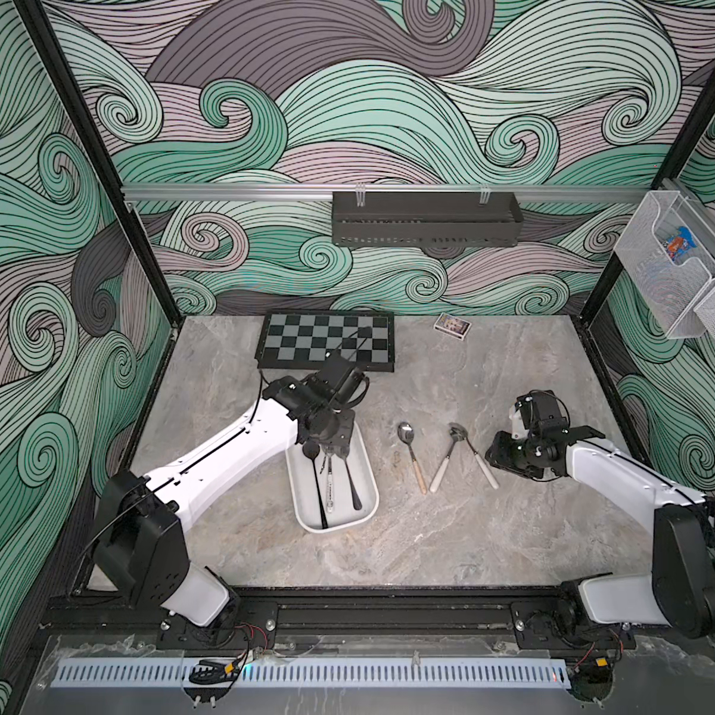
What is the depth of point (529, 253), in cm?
111.7
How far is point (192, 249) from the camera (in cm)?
111.2
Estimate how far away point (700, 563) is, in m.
0.427
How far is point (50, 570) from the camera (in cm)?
78.2
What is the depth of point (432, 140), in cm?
90.8
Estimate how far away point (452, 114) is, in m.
0.864
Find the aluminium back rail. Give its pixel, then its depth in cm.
(387, 189), 95.9 cm
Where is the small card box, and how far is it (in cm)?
(457, 328), 119.9 cm
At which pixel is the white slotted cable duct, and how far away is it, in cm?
(342, 672), 71.2 cm
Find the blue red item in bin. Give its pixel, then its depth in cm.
(678, 246), 84.8 cm
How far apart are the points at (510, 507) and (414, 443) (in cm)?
23.6
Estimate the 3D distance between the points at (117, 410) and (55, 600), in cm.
38.0
